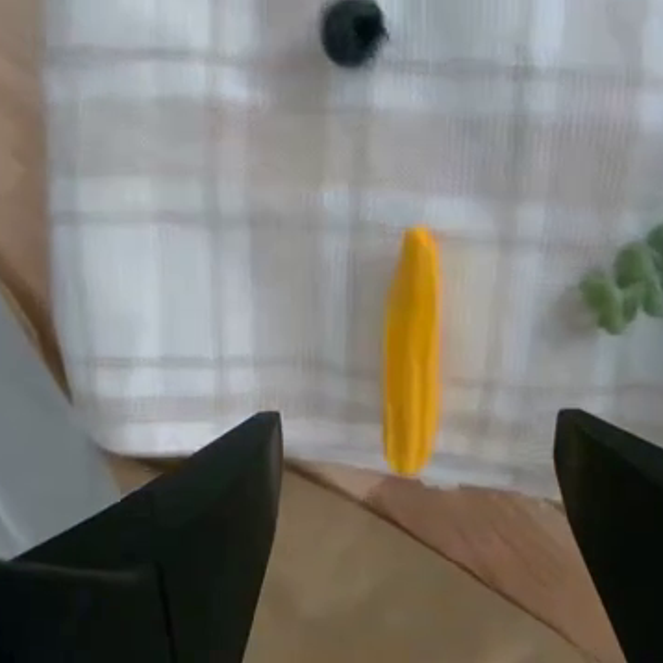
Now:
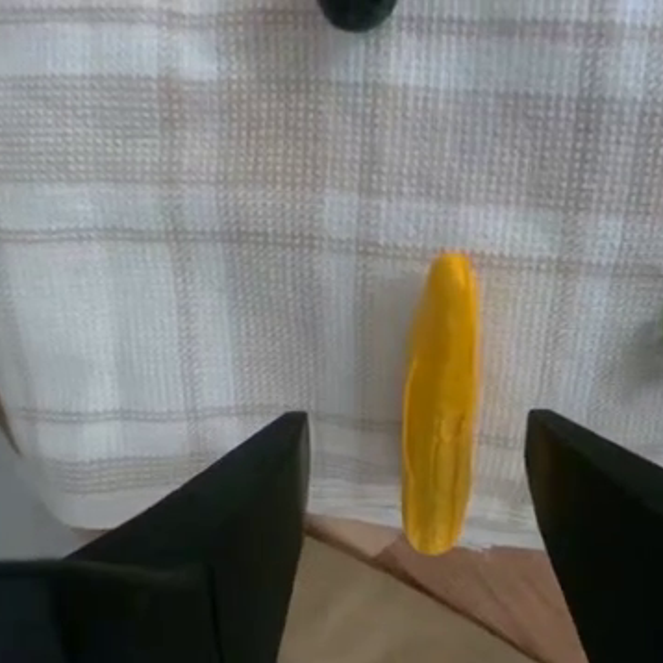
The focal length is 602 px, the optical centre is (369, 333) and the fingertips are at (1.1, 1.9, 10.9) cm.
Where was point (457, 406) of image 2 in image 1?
[425, 348]
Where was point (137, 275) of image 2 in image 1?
[182, 249]
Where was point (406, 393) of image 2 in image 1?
[386, 345]
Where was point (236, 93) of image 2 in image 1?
[261, 113]
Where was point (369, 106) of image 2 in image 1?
[360, 123]
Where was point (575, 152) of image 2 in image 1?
[508, 158]
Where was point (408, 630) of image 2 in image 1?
[391, 568]
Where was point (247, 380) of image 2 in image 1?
[263, 336]
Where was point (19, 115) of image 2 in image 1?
[98, 129]
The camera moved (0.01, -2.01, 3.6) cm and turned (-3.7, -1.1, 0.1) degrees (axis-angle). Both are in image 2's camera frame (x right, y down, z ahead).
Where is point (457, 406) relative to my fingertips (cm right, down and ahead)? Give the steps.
In image 1: (425, 348)
Lens distortion: small
With the camera's turn undone = (425, 348) rotated by (3.7, 1.1, -0.1) degrees = (437, 309)
Parallax in y = 309 - 406 = -97 px
Pixels from centre = 309 - 333 = -24 px
Depth = (focal length * move down - pixels from centre * move ahead) / parallax = (602 * (-2.01) - (-24) * 3.6) / (-97) = (-1210.02 - (-86.4)) / (-97) = -1123.62 / (-97) = 11.6 cm
Right of the camera = (x - centre x) * depth / focal length = (457 - 369) * 11.6 / 602 = 1.7 cm
Down from the camera = (y - centre y) * depth / focal length = (406 - 333) * 11.6 / 602 = 1.4 cm
Offset = (right, down, depth) - fingertips = (1.7, 1.4, 11.6) - (1.1, 1.9, 10.9) = (0.6, -0.5, 0.7) cm
Between the fingers? maybe
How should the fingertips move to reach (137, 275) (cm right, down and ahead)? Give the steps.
In image 1: (182, 249)
Lens distortion: small
With the camera's turn undone = (182, 249) rotated by (3.7, 1.1, -0.1) degrees = (192, 210)
Parallax in y = 210 - 275 = -65 px
Pixels from centre = 210 - 333 = -123 px
Depth = (focal length * move down - pixels from centre * move ahead) / parallax = (602 * (-2.01) - (-123) * 3.6) / (-65) = (-1210.02 - (-442.8)) / (-65) = -767.22 / (-65) = 11.8 cm
Right of the camera = (x - centre x) * depth / focal length = (137 - 369) * 11.8 / 602 = -4.5 cm
Down from the camera = (y - centre y) * depth / focal length = (275 - 333) * 11.8 / 602 = -1.1 cm
Offset = (right, down, depth) - fingertips = (-4.5, -1.1, 11.8) - (1.1, 1.9, 10.9) = (-5.6, -3.0, 0.9) cm
Between the fingers? no
